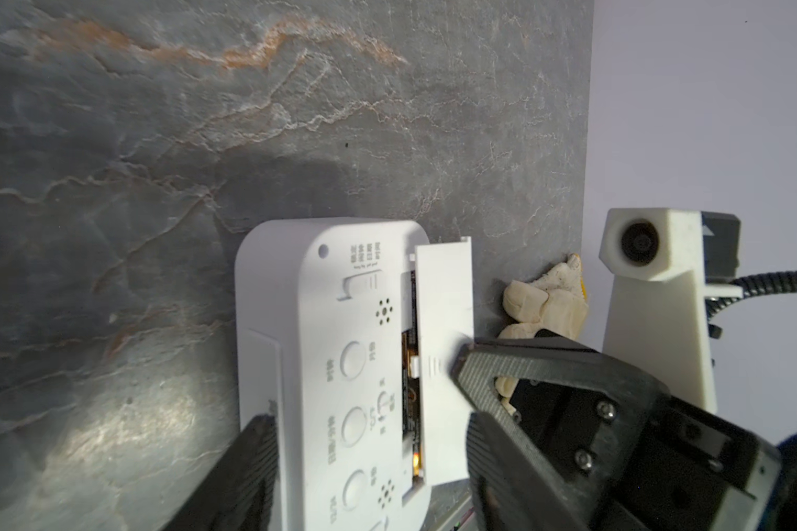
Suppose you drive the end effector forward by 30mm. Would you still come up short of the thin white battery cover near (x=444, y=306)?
Yes
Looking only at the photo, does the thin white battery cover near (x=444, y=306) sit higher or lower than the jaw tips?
Higher
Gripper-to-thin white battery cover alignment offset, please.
Right: 31mm, then up: 5mm
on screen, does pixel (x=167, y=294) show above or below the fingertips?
Above
